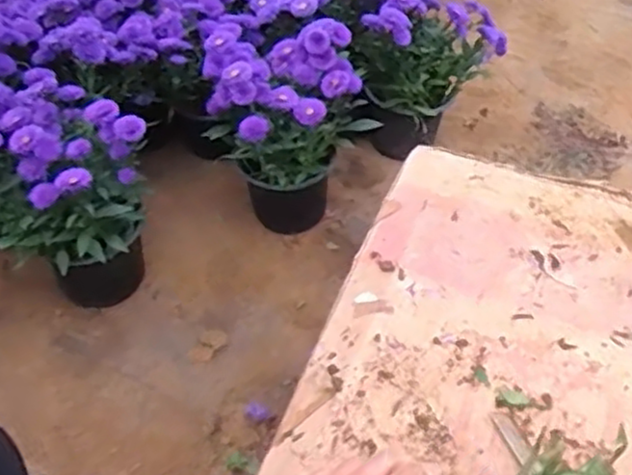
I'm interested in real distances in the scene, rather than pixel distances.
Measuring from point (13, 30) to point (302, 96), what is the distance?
16.72 inches

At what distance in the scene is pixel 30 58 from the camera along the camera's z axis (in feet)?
3.460

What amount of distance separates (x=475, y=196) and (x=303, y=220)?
0.378 m

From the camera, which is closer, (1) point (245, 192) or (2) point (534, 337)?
(2) point (534, 337)

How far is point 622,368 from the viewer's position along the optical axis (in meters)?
0.736

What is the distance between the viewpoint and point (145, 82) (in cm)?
115.9

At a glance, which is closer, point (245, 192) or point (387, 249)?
point (387, 249)

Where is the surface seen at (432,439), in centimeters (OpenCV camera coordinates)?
(10.8, 18.5, 68.7)

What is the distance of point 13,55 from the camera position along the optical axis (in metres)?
1.039

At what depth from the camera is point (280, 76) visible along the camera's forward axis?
1049mm

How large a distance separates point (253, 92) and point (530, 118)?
64.6 cm

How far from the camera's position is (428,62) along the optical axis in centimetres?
118.7

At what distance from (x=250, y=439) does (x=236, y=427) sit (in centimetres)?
2.8

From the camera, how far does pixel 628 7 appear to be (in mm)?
1718

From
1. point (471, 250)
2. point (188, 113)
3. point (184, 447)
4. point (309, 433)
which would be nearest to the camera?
point (309, 433)

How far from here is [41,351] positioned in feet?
3.457

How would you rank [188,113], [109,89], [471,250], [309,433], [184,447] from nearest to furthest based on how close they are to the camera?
[309,433] → [471,250] → [184,447] → [109,89] → [188,113]

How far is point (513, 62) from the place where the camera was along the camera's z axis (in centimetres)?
155.1

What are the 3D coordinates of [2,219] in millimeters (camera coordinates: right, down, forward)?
(-394, -25, 934)

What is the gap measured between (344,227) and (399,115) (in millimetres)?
215

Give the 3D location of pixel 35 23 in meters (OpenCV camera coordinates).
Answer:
(-0.419, -0.320, 1.078)

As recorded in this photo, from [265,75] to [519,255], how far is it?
1.472ft

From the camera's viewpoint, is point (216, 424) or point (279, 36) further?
point (279, 36)
